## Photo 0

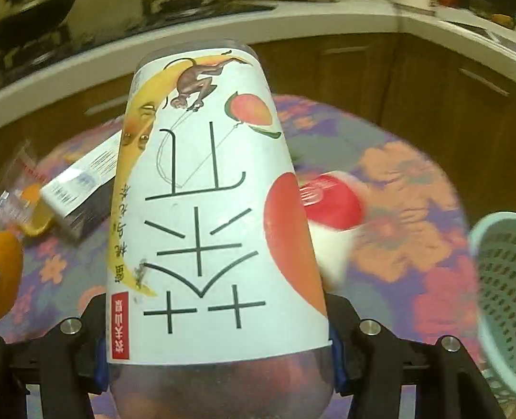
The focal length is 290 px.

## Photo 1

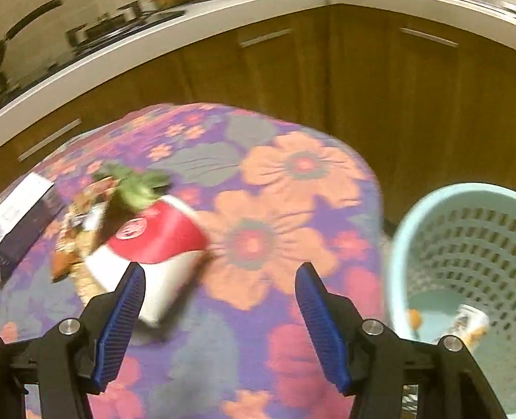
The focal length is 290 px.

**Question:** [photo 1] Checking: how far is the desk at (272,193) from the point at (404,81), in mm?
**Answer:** 584mm

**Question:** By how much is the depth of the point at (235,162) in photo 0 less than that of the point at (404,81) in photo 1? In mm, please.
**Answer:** 531mm

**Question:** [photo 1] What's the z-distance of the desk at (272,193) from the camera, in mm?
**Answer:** 249mm

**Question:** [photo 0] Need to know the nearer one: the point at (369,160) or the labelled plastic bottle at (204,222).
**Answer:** The labelled plastic bottle at (204,222)

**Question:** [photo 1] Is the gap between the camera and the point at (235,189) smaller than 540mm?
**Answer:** Yep

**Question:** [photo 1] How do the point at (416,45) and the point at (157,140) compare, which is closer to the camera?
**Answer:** The point at (157,140)

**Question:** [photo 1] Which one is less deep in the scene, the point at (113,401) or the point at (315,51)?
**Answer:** The point at (113,401)

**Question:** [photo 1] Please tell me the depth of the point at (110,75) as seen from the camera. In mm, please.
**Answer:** 435mm

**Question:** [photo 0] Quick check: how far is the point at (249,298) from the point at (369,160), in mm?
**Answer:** 283mm

